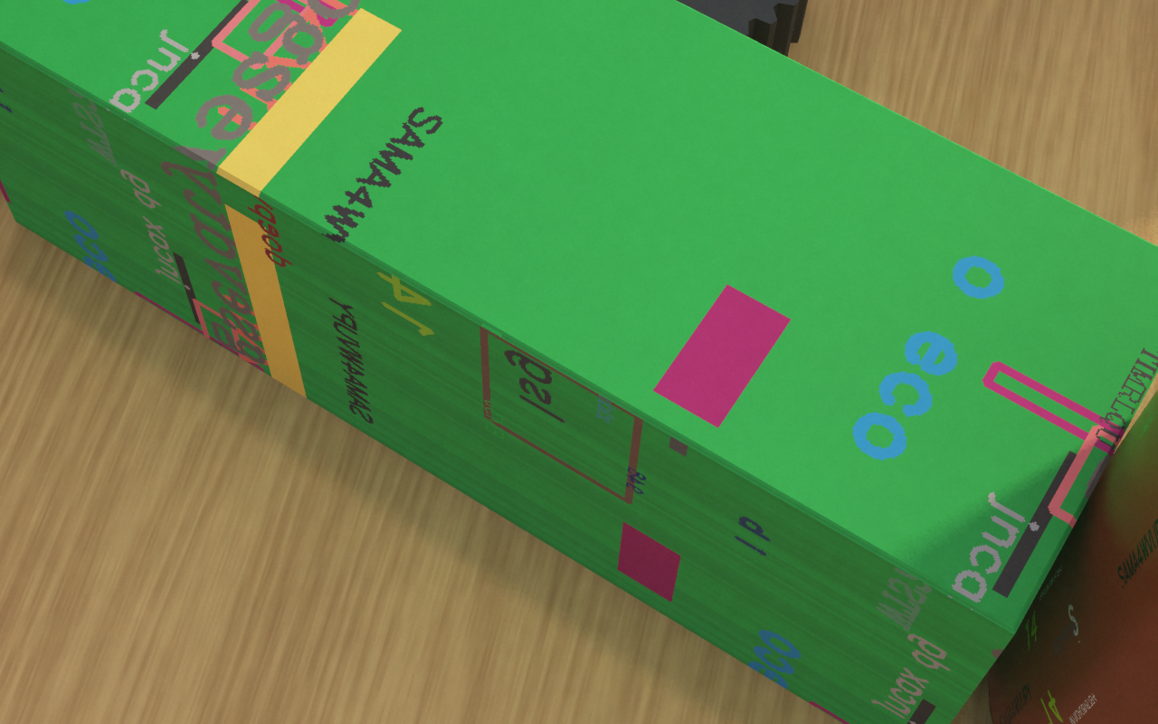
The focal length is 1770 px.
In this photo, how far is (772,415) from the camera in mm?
269

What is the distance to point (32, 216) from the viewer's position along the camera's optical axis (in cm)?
35.7

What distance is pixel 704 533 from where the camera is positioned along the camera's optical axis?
0.948 feet

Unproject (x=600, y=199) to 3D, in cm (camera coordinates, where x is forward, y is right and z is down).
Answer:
(28.6, 0.3, -2.6)

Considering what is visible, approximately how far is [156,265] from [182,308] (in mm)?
14

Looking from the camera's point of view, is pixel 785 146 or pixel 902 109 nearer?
pixel 785 146

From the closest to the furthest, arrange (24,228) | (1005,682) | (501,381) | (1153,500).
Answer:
(1153,500), (501,381), (1005,682), (24,228)

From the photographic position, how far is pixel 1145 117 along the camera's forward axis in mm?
387

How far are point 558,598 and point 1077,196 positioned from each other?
14.3cm

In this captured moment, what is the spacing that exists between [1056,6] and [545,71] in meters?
0.156

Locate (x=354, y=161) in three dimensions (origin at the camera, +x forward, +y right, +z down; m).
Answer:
(0.288, -0.037, -0.033)

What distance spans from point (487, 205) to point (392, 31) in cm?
3.9

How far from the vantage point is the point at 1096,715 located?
0.271 metres

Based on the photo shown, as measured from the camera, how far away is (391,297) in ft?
0.940

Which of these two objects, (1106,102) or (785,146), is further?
(1106,102)

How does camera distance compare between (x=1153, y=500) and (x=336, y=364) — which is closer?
(x=1153, y=500)

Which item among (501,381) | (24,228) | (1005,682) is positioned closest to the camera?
(501,381)

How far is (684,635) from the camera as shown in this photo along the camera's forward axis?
328mm

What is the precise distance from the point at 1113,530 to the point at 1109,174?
14.8 cm

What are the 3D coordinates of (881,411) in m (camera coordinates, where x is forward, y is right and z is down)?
(0.270, 0.046, 0.007)

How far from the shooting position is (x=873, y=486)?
0.264 m

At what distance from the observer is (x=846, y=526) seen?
0.260 meters

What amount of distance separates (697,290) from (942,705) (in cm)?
7.9
